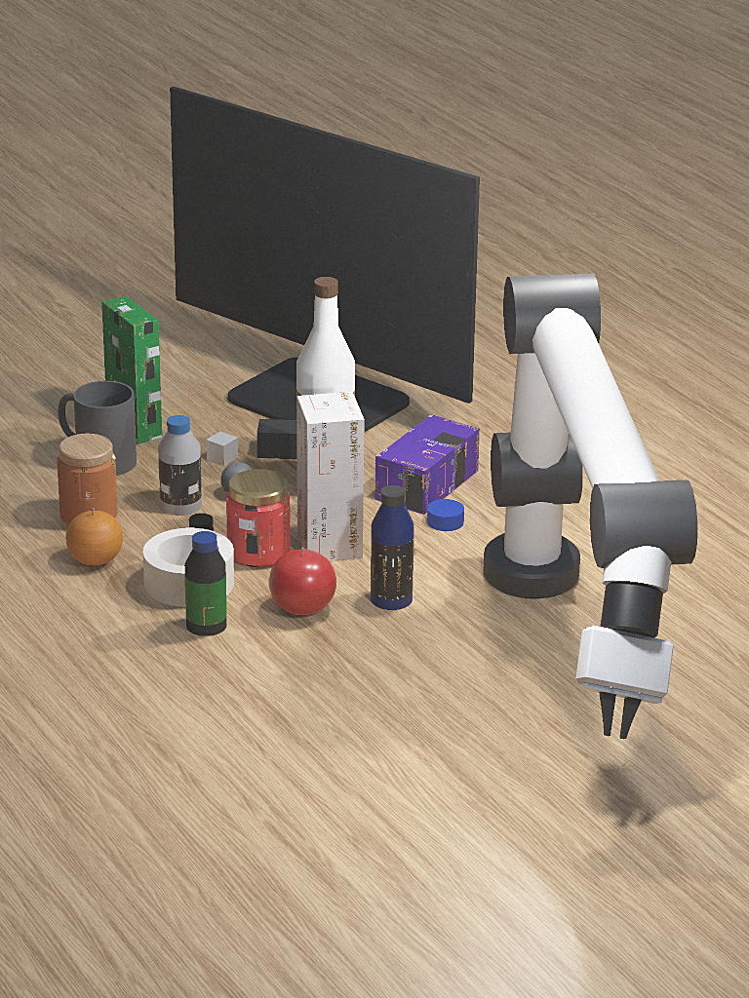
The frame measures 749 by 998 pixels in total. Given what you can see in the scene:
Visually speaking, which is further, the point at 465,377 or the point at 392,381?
the point at 392,381

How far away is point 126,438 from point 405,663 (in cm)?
59.6

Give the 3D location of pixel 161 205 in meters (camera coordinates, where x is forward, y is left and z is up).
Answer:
(4.312, 0.351, 0.485)

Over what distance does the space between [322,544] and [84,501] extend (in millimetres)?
314

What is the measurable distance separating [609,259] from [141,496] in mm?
1036

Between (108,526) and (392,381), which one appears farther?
(392,381)

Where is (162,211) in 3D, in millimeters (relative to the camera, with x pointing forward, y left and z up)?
(4287, 348, 471)

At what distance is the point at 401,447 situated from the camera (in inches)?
135.38

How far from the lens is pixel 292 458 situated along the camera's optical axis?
3546mm

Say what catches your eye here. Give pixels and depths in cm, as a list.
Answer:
- monitor (325, 220): 354.9 cm
- cylinder (446, 515): 337.3 cm

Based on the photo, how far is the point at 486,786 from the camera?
2886 millimetres

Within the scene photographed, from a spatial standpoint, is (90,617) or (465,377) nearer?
(90,617)

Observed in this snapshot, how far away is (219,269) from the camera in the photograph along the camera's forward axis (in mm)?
3712

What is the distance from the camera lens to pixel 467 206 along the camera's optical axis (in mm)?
3383

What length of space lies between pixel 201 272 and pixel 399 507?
726mm

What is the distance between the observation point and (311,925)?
105.16 inches

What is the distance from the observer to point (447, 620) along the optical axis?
3.189 meters

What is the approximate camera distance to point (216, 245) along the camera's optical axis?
145.57 inches
